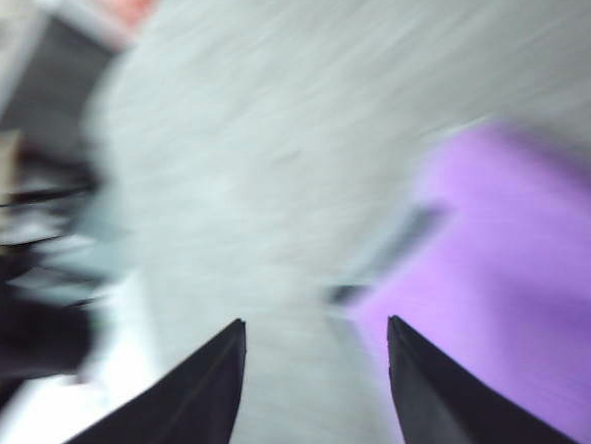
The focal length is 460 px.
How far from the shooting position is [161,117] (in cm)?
49.8

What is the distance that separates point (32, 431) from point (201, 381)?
0.50 meters

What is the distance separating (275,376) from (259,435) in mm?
33

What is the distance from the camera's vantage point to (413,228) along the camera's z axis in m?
0.22

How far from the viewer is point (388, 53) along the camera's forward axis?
0.28 metres

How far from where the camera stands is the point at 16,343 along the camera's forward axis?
391 millimetres

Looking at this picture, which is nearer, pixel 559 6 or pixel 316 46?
pixel 559 6

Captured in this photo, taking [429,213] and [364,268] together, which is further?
[364,268]

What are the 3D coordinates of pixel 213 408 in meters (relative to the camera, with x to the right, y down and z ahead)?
(-0.017, 0.038, 0.095)

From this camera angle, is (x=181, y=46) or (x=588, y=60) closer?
(x=588, y=60)

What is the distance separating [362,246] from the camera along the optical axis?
0.802 feet

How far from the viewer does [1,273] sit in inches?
15.83

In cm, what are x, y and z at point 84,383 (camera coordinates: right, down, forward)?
(-19.4, 14.8, 43.5)

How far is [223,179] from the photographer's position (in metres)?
0.37

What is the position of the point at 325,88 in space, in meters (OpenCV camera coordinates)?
(0.021, -0.091, 0.314)

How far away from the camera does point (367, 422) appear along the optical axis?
0.22 meters

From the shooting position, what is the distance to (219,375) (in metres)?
0.10

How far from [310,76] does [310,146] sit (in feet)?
0.19

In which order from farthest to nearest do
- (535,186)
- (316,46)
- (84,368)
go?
1. (84,368)
2. (316,46)
3. (535,186)

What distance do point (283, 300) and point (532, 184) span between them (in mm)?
157

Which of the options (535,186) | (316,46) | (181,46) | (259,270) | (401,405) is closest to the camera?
(401,405)

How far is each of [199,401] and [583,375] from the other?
0.14m

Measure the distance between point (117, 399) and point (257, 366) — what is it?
6.81 inches
